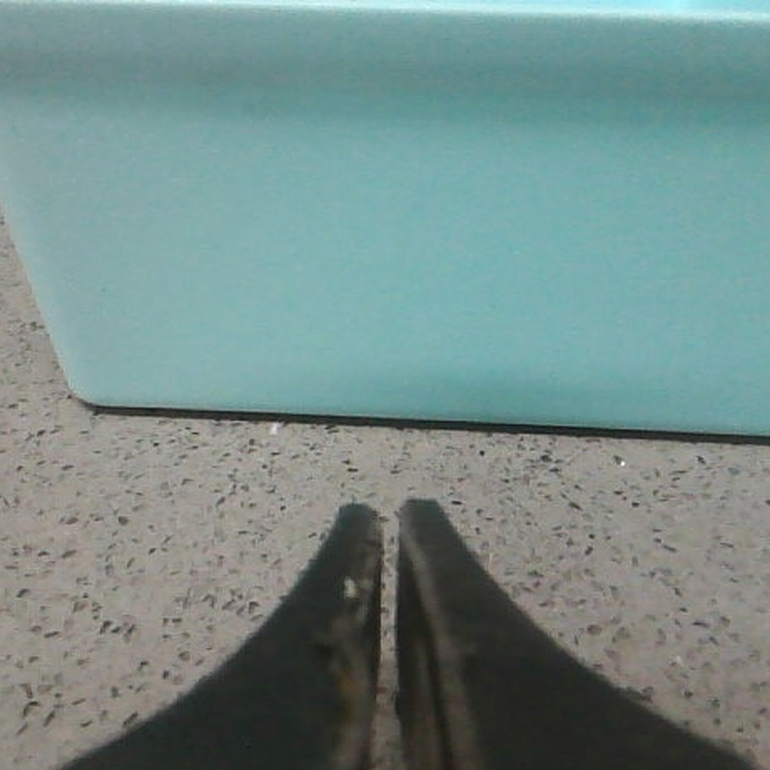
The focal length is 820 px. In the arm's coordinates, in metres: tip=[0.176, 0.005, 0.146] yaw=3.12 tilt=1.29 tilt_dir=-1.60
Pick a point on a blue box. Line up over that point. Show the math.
Blue box: at (486, 217)
Going straight down, the gripper lands at: (364, 759)
Gap right in the image ≈ 0.019 m
Gap up in the image ≈ 0.081 m
Image right, in the arm's axes = (cos(yaw), sin(yaw)) = (cos(3.12), sin(3.12)) = (-1.000, 0.022)
Image up, in the arm's axes = (-sin(yaw), cos(yaw)) = (-0.022, -1.000)
Move = gap right × image right + gap up × image up = 0.019 × (-1.000, 0.022) + 0.081 × (-0.022, -1.000) = (-0.021, -0.081) m
New position = tip + move = (0.176, 0.005) + (-0.021, -0.081) = (0.155, -0.076) m
Distance to move = √((-0.021)² + (-0.081)²) = 0.084 m
Lined up before moving (within 0.02 m)? 0.084 ≥ 0.02, so no
